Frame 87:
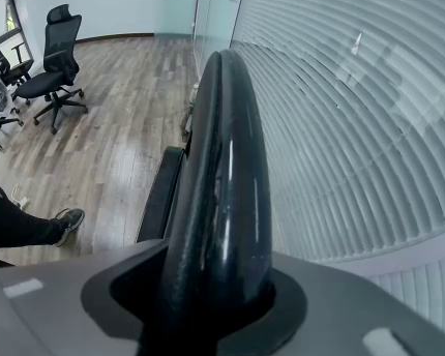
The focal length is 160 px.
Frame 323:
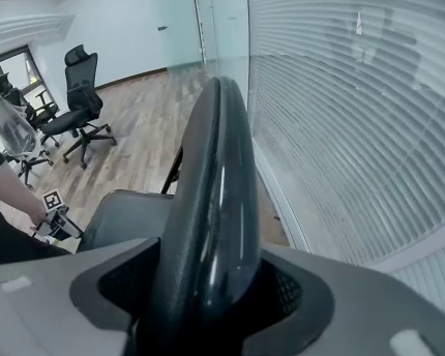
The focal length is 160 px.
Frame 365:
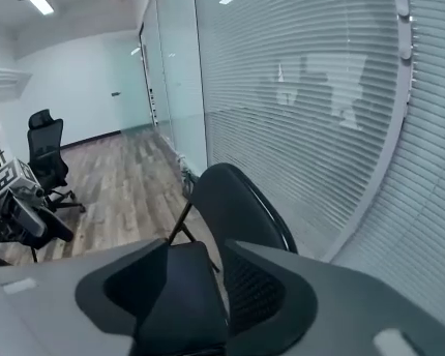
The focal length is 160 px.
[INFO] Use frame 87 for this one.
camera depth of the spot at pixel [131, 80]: 5.5 feet.
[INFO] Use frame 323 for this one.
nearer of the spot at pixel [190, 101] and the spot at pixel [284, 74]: The spot at pixel [284, 74].
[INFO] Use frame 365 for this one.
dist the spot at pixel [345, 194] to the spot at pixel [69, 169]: 12.0 feet.
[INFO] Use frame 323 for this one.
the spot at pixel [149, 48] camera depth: 9.8 feet.
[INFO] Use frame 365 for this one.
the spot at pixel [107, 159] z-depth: 7.9 feet.
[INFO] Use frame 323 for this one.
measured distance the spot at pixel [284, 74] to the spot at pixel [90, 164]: 5.9 feet.
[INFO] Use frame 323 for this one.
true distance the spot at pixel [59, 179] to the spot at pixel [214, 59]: 8.4 feet.
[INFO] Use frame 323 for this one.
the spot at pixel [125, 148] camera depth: 4.6 feet.
